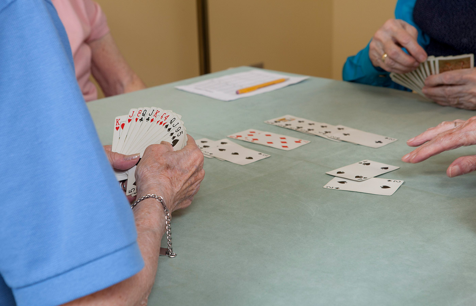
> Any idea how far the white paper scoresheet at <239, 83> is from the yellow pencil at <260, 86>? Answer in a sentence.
A string stretched from the white paper scoresheet at <239, 83> to the yellow pencil at <260, 86> would measure 7.2 cm.
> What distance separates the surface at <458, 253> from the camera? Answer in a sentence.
From where the picture was taken, the surface at <458, 253> is about 88.2 cm away.
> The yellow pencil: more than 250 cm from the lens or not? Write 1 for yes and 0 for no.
0
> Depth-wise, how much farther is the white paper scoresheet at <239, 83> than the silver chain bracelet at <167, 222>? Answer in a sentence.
Seen from the camera, the white paper scoresheet at <239, 83> lies further off than the silver chain bracelet at <167, 222> by about 77.2 cm.
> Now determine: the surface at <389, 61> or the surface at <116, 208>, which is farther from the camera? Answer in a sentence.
As for the surface at <389, 61> and the surface at <116, 208>, the farther away is the surface at <389, 61>.
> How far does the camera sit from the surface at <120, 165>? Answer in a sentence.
The range from the camera to the surface at <120, 165> is 99.7 cm.
